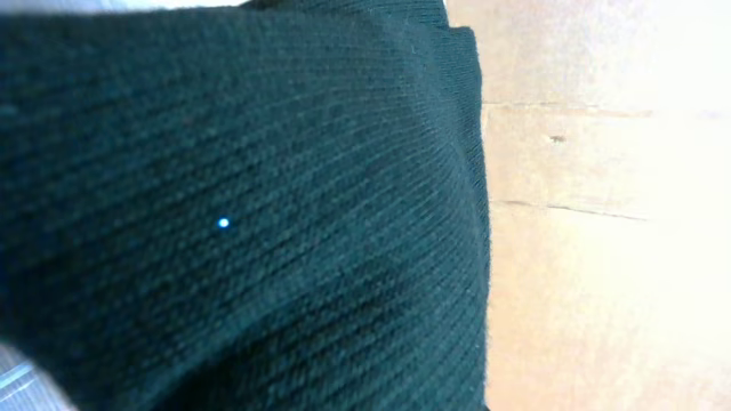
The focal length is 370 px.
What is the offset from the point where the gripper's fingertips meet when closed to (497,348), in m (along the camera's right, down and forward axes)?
(0.239, 0.226, 0.579)

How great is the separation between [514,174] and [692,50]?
0.225 meters

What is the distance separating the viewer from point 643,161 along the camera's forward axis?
44.3 centimetres

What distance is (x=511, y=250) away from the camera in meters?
0.578

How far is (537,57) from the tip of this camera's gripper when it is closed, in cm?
46.2

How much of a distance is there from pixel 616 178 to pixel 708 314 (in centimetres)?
22.6

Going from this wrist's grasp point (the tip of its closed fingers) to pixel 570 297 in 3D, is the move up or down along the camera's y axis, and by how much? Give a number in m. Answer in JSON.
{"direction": "down", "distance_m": 0.106}

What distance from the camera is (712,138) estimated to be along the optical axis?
40.5 centimetres

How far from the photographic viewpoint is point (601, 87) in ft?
1.410

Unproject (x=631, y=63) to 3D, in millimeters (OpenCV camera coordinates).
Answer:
(293, -159, 407)

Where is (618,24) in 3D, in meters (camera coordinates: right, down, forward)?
(0.272, -0.197, 0.397)

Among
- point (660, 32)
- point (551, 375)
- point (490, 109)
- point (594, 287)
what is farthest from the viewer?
point (551, 375)

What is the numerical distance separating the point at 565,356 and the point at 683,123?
40.0cm

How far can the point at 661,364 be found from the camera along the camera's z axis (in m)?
0.543

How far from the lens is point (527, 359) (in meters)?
0.654

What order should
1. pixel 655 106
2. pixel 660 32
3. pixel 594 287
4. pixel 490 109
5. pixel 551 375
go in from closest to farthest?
1. pixel 660 32
2. pixel 655 106
3. pixel 490 109
4. pixel 594 287
5. pixel 551 375

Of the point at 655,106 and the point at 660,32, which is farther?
the point at 655,106

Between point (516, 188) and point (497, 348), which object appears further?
point (497, 348)

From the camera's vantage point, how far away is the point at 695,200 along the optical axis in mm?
438

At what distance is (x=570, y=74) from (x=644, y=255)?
26.1 centimetres

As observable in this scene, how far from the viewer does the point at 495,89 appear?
48.6 cm

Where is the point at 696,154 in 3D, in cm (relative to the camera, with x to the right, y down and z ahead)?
(37.4, -5.9, 41.7)

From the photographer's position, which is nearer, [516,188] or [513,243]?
[516,188]

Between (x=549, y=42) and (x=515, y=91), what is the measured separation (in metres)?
0.066

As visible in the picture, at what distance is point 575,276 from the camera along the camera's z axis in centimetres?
54.7

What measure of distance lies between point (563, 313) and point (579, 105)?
325 millimetres
